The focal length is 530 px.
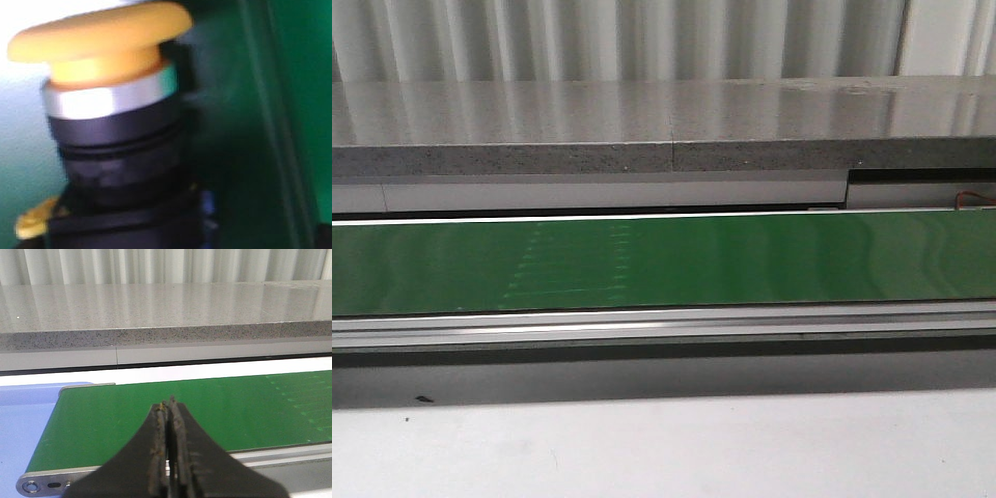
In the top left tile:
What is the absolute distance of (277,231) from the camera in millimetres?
144

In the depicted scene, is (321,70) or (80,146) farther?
(321,70)

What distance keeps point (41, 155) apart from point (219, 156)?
0.05 metres

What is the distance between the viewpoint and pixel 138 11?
11.1 centimetres

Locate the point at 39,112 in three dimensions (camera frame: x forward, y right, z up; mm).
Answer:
(140, -33, 3)

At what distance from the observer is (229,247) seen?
5.74 inches

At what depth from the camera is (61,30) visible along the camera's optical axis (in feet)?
0.35

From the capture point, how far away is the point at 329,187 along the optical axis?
209 mm

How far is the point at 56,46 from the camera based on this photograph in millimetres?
107

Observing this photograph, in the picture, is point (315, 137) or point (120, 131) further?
point (315, 137)

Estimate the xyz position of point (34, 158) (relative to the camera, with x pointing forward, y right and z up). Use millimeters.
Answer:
(143, -35, -9)

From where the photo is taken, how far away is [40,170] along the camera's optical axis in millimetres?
144

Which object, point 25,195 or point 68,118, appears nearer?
point 68,118

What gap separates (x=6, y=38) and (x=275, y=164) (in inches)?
3.00

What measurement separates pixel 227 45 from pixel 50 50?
4.6 cm

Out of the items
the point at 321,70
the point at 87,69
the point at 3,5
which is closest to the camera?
the point at 87,69

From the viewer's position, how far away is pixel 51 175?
14.4 centimetres

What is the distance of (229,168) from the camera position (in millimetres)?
140

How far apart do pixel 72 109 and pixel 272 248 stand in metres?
0.07

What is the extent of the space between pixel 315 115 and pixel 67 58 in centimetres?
12.3

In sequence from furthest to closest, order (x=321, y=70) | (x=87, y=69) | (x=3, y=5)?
(x=321, y=70) > (x=3, y=5) > (x=87, y=69)

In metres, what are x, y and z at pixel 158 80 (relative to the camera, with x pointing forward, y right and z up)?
(0.112, -0.001, 0.009)
